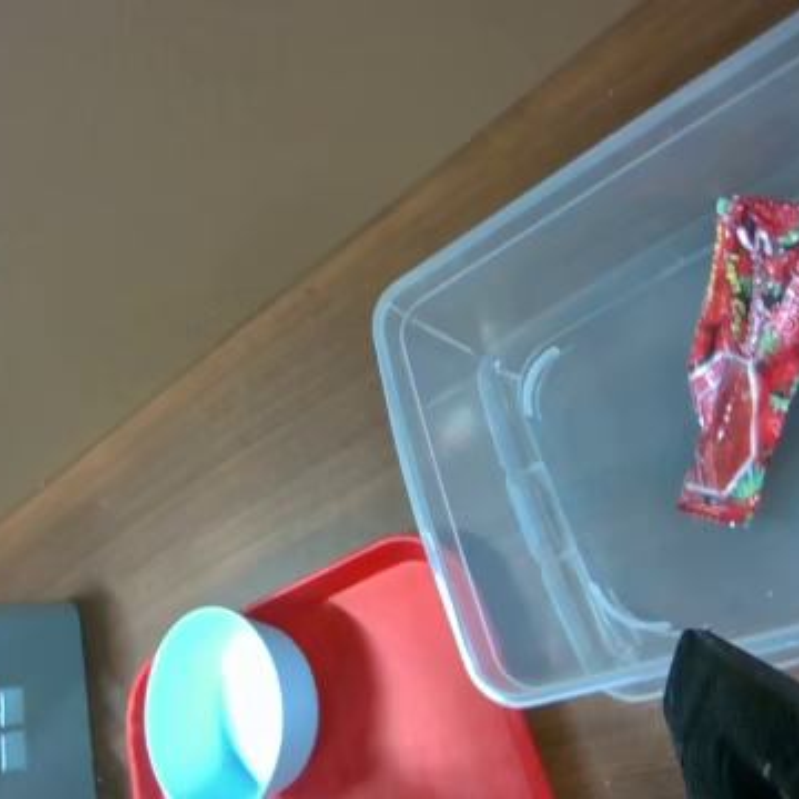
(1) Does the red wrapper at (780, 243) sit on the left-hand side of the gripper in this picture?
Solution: no
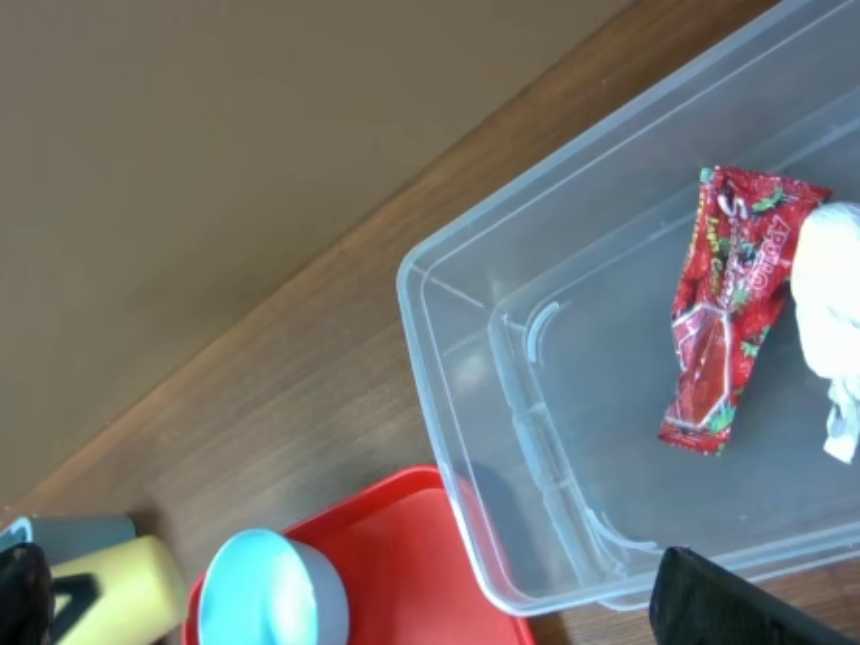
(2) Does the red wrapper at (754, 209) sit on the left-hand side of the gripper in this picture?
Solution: no
